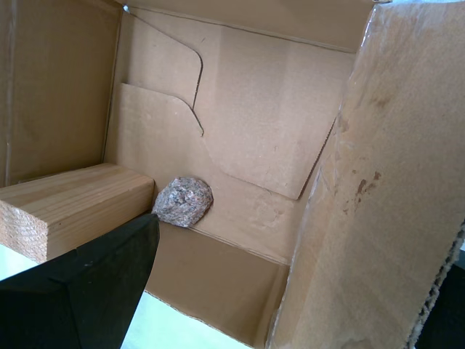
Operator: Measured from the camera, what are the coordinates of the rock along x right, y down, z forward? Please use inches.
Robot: (-2.0, 1.0, 10.4)
